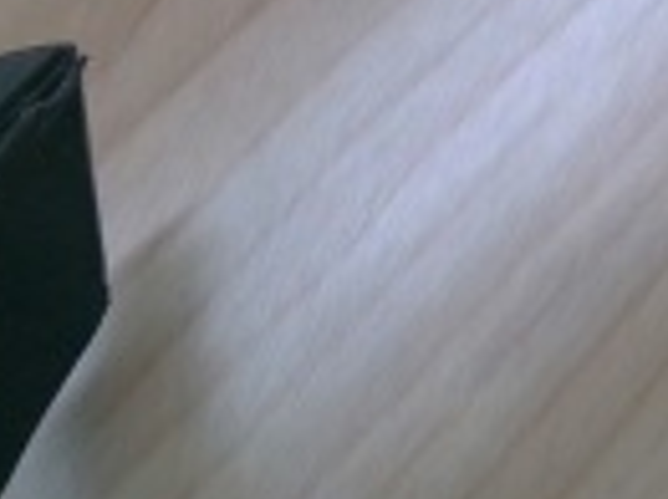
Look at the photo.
Distance of pixel column 94, row 17 from the lens? (in centimetres)
Around 12.8 centimeters
Looking at this photo, what's the depth of pixel column 277, row 455? (in centimetres)
Around 11.3 centimeters
What's the camera depth reading for pixel column 191, row 374? (in centimetres)
Around 11.6 centimeters
